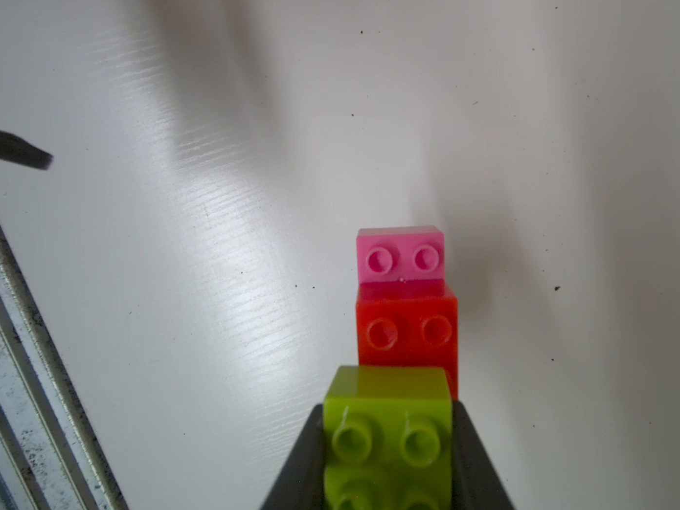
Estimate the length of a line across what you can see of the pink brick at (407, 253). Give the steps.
True span ≈ 2.8 cm
Opposite edges: (357, 256), (444, 251)
Span in the image = √((444 - 357)² + (256 - 251)²) = 87 px
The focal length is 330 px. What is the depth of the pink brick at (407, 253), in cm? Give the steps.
Depth = focal length × true span / span in the image = 330 × 2.8 / 87 = 10.6 cm
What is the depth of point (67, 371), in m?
0.22
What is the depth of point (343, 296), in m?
0.22
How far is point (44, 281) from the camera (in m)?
0.21
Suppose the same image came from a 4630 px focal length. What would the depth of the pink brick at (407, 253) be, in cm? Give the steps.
Depth = focal length × true span / span in the image = 4630 × 2.8 / 87 = 149.0 cm
